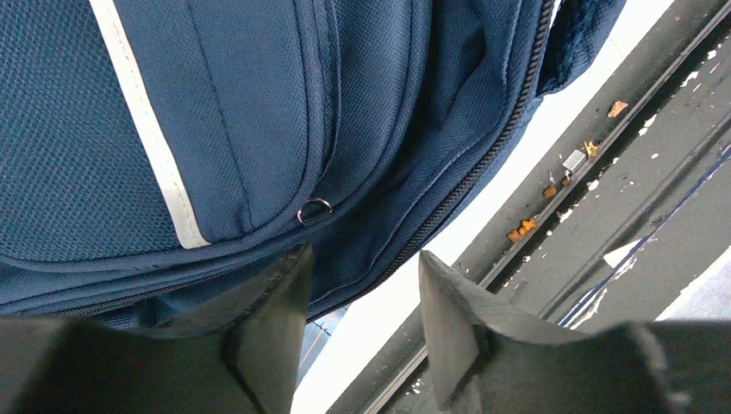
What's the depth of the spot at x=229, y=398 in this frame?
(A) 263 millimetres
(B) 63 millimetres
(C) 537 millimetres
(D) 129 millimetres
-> B
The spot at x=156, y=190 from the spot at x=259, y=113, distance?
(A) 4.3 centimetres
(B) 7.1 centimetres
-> A
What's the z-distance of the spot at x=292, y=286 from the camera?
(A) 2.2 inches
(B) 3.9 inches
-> B
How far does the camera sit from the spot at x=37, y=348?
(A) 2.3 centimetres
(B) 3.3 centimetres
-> B
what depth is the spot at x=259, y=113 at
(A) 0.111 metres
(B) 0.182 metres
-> A
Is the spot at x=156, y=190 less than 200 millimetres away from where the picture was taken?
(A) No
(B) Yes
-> B
